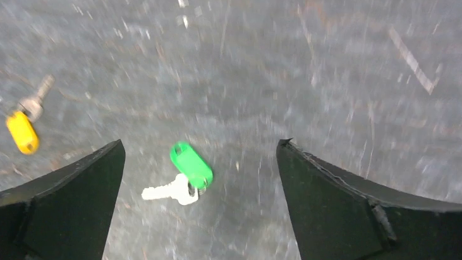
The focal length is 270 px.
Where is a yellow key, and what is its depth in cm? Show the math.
Position in the image: (19, 124)
Edges: (13, 113), (33, 153)
Size in pixels = √((33 − 13)² + (153 − 113)²) = 45 px
True size ≈ 4.8 cm
Distance = focal length × true size ÷ size in pixels = 270 × 4.8 ÷ 45 = 28.8 cm
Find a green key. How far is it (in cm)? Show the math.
Position in the image: (186, 159)
Edges: (174, 146), (209, 185)
Size in pixels = √((209 − 174)² + (185 − 146)²) = 52 px
True size ≈ 4.9 cm
Distance = focal length × true size ÷ size in pixels = 270 × 4.9 ÷ 52 = 25.4 cm
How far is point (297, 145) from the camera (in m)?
0.246
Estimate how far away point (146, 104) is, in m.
0.273
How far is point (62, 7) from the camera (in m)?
0.312
